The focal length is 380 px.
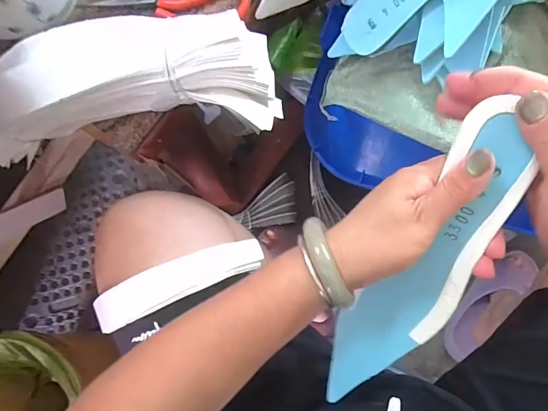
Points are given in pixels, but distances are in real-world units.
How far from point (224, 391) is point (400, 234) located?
7.07 inches

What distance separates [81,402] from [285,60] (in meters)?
0.723

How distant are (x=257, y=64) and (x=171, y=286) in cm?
24.9

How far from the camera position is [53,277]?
3.139 feet

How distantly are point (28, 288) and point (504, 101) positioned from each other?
101.6cm

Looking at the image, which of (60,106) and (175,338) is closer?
(175,338)

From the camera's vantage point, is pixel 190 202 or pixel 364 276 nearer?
pixel 364 276

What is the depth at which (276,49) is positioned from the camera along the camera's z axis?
32.84 inches

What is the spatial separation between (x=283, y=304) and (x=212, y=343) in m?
0.057

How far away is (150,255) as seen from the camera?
1.475ft

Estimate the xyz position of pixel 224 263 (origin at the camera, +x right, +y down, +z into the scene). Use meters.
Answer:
(-0.053, 0.067, 0.418)

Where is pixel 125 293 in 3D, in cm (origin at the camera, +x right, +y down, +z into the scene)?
(-15.4, 9.6, 40.5)

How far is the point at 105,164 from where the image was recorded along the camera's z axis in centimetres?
99.0

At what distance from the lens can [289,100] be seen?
83.0 cm

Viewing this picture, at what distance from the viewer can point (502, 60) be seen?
0.448 metres

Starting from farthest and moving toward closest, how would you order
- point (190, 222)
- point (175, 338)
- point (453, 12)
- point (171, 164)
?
1. point (171, 164)
2. point (190, 222)
3. point (453, 12)
4. point (175, 338)

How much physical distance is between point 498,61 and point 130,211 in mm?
461

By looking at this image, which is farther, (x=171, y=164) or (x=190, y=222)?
(x=171, y=164)

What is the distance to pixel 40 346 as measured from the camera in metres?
0.639

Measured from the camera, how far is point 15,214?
0.758 metres

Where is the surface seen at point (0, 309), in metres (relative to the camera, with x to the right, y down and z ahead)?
(-0.588, 0.233, 0.863)

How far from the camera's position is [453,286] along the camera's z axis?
0.873ft

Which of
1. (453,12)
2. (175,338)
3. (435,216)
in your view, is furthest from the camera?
(453,12)
